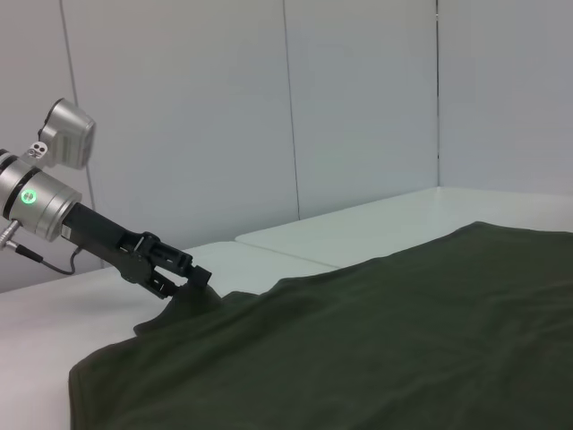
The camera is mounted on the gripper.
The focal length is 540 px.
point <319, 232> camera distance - 96.8 cm.
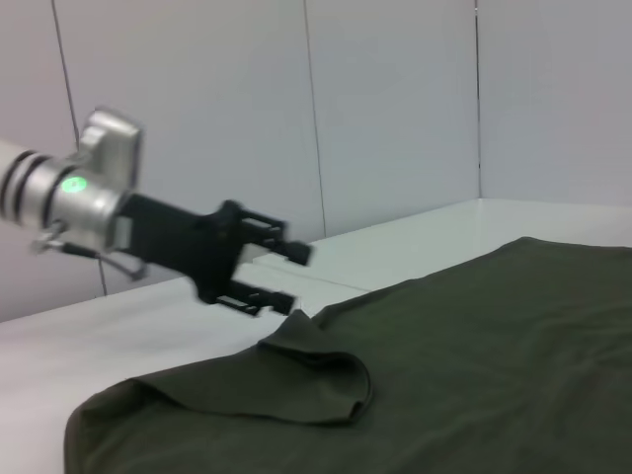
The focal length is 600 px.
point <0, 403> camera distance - 50.4 cm.
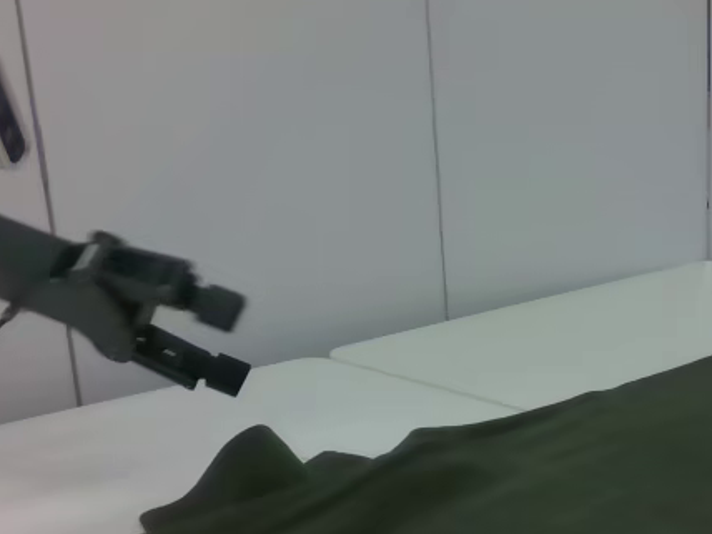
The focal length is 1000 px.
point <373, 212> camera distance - 103.4 cm.
